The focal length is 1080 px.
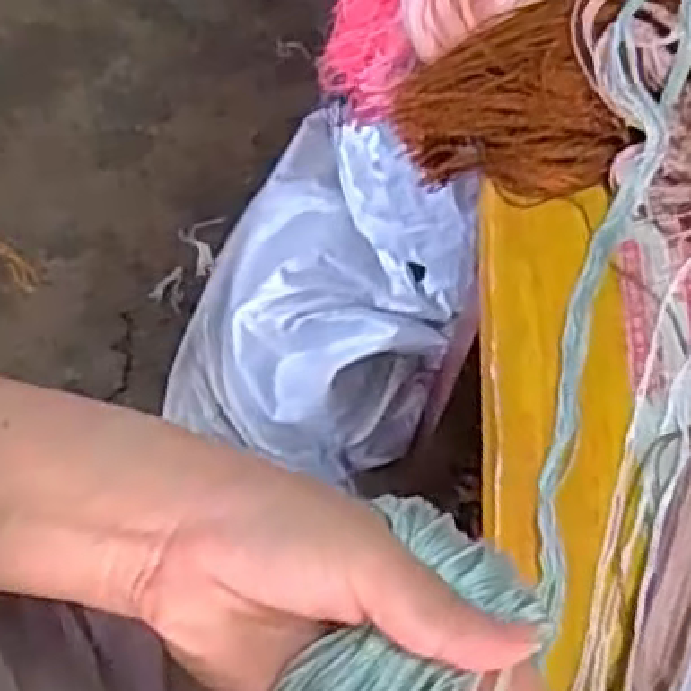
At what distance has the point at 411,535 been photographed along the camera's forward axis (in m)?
0.334

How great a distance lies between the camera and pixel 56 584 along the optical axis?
342 millimetres

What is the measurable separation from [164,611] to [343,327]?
0.644 meters

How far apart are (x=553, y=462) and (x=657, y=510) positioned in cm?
4.8

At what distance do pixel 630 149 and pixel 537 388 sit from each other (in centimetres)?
13.1

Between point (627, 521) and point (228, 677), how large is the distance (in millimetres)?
195

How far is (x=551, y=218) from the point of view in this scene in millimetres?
512

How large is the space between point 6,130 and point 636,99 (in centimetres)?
89.3

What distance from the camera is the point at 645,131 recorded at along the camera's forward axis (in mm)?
511

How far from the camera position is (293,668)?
33.1cm

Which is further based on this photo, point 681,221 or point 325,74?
point 325,74

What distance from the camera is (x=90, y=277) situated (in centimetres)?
116.3

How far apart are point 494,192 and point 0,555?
28.9 centimetres

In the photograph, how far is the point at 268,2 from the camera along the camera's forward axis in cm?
137.5

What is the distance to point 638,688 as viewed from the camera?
41.4 centimetres

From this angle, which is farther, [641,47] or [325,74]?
[325,74]

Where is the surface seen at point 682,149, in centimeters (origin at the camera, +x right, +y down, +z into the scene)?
(16.5, -9.6, 51.9)

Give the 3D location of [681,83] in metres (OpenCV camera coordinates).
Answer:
(0.162, -0.127, 0.510)

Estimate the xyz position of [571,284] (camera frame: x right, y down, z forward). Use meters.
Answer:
(0.105, -0.029, 0.496)

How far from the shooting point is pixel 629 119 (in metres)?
0.508
